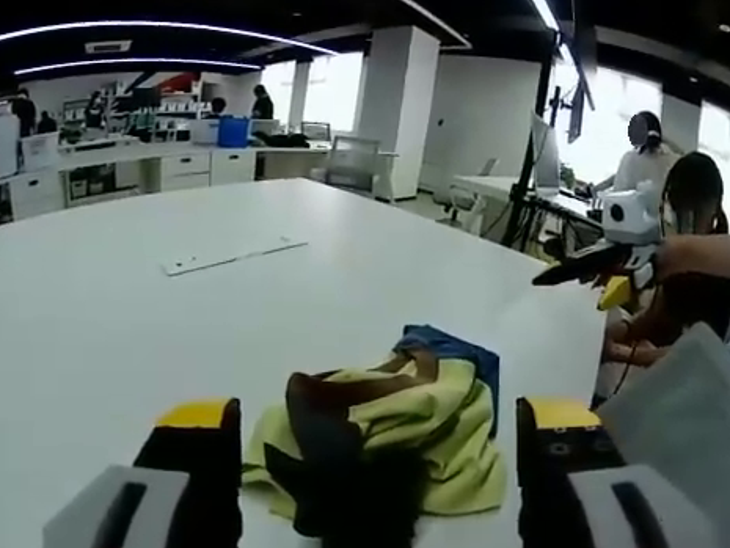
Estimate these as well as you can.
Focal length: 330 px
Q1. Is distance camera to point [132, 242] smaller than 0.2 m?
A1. no

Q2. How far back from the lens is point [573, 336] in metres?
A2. 0.45

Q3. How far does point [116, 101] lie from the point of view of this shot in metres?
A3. 3.98

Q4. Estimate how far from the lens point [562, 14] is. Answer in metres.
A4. 2.30

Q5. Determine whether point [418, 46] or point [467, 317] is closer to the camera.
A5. point [467, 317]

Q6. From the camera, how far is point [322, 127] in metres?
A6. 4.32

